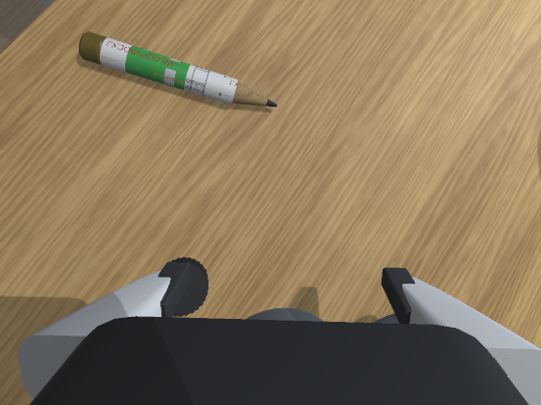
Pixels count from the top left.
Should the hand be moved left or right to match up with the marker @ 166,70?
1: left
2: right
1: left
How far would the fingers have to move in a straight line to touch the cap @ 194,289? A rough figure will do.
5 cm
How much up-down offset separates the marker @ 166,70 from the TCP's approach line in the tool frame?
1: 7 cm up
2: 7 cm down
1: 7 cm up
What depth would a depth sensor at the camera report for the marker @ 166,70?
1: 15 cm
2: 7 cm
1: 15 cm
